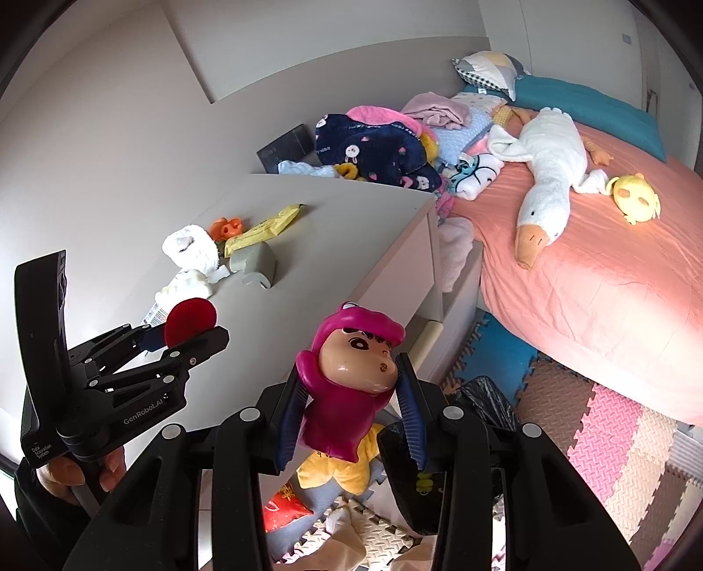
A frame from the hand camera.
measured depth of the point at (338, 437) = 91 mm
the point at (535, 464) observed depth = 48 mm
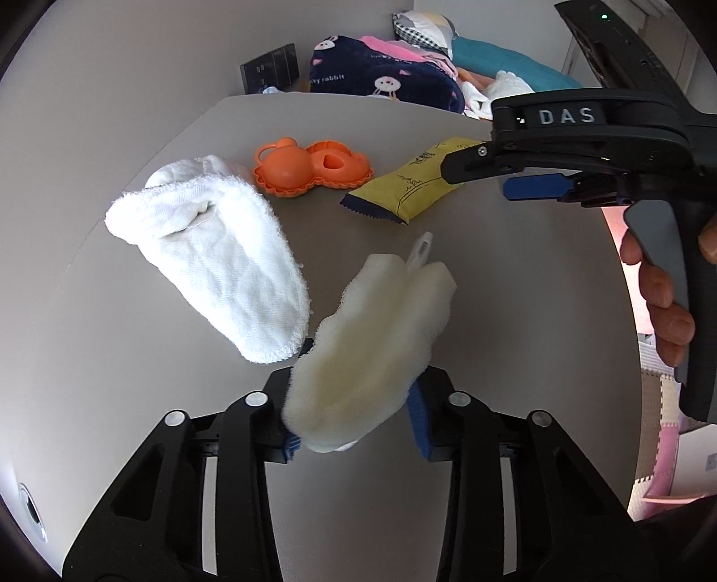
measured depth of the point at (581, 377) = 121 mm
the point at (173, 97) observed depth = 215 mm
